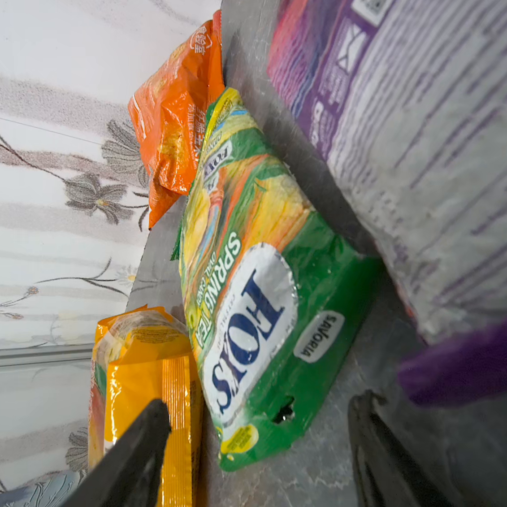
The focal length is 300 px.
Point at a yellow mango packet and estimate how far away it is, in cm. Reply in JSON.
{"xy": [143, 355], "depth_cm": 20.5}
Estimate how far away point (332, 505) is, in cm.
11.4
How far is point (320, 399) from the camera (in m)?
0.120
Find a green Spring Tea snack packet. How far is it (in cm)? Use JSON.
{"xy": [277, 285], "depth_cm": 10.7}
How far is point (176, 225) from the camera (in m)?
0.337
